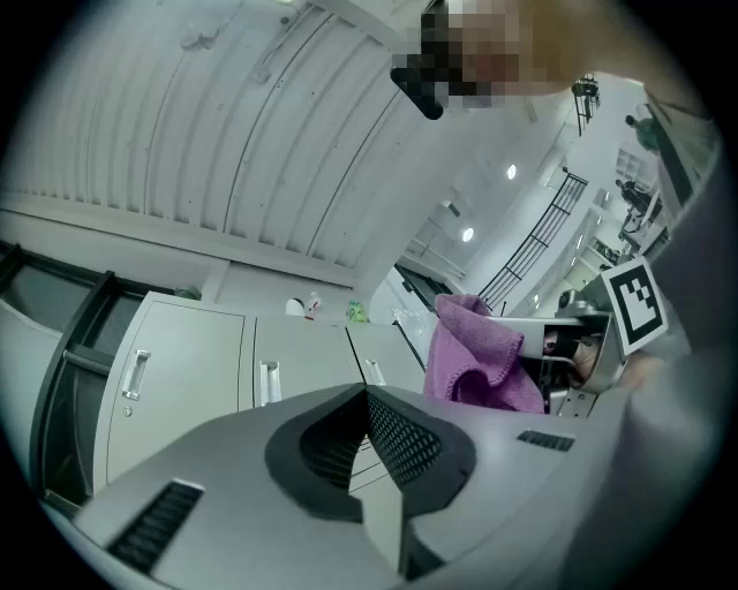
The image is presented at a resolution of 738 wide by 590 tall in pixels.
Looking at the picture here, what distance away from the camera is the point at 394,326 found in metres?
0.785

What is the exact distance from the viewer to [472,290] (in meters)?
6.027

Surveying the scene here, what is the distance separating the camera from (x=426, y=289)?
4743mm

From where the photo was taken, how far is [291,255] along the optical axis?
4.560ft

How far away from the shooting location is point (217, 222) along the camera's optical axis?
3.320 feet

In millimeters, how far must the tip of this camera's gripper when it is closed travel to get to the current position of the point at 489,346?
87

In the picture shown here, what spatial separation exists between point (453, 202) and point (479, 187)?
41.90 inches

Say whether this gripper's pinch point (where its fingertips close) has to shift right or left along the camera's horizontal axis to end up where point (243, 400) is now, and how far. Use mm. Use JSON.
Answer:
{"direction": "left", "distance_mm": 258}

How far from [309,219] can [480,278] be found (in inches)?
254.77

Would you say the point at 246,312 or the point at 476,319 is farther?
the point at 246,312

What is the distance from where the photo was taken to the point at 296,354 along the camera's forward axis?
0.419 metres

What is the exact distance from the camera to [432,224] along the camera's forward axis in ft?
15.240

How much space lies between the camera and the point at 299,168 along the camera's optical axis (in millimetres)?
1028

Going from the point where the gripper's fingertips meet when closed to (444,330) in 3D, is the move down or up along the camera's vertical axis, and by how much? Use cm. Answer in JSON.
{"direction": "up", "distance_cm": 2.1}

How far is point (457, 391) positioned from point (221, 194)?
5.136 ft

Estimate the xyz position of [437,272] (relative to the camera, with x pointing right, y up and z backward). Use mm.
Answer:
(2305, 775, -5614)

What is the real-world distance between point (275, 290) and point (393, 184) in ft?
4.248

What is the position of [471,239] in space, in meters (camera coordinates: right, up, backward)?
(3.623, 2.012, -5.525)

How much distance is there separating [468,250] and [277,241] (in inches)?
255.70

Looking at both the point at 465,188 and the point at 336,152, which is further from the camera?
the point at 465,188

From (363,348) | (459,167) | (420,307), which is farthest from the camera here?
(420,307)

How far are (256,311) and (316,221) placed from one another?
1122 millimetres

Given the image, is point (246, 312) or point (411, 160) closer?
point (246, 312)

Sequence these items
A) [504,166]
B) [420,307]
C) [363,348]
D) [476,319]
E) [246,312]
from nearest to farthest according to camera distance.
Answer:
[476,319] → [246,312] → [363,348] → [420,307] → [504,166]

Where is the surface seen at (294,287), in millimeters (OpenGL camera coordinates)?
(-592, 63, -1317)

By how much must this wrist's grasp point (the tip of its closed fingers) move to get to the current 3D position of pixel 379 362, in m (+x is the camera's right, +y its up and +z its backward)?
(0.027, -0.169, -0.443)

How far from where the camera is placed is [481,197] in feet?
14.683
